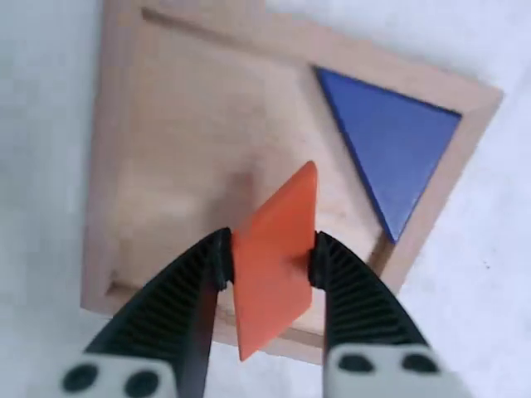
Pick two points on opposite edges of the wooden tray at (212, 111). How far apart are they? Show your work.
True span: about 12.8 cm
Edges: (92, 149), (457, 177)
Span in the image = sqrt((457 - 92)^2 + (177 - 149)^2) = 366 px
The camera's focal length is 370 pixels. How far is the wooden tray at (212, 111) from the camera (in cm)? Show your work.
Distance = focal length * true span / span in the image = 370 * 12.8 / 366 = 12.9 cm
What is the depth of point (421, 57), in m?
0.118
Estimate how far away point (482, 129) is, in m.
0.124
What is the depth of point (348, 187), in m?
0.135
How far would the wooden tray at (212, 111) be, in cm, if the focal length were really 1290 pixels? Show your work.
Distance = focal length * true span / span in the image = 1290 * 12.8 / 366 = 45.1 cm
